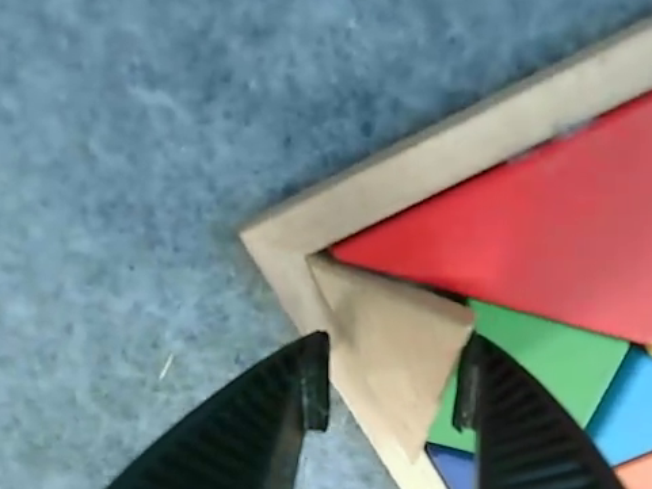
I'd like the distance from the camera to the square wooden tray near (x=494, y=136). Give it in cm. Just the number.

10.5

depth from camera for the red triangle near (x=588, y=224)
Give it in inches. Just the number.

4.3

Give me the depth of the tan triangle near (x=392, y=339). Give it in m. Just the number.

0.118

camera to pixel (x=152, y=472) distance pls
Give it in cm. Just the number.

8.8

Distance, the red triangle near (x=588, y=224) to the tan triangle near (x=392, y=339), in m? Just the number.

0.043

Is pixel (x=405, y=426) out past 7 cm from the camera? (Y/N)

Y

